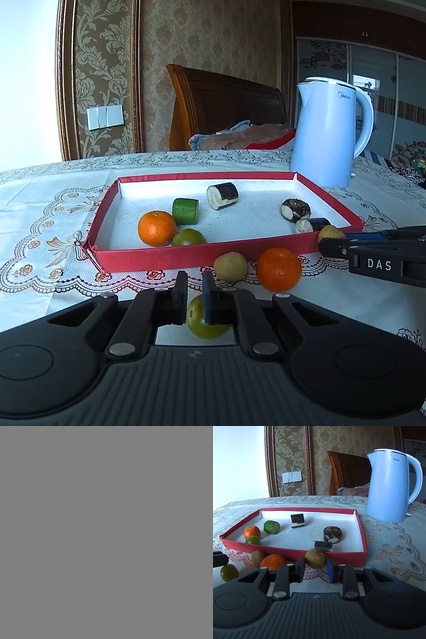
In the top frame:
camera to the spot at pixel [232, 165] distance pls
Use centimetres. 56.8
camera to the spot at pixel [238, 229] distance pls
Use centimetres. 31.1
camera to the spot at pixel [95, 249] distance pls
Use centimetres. 20.3
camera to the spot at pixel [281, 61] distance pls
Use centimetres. 239.2
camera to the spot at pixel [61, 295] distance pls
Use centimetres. 18.8
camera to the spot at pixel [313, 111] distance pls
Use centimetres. 45.8
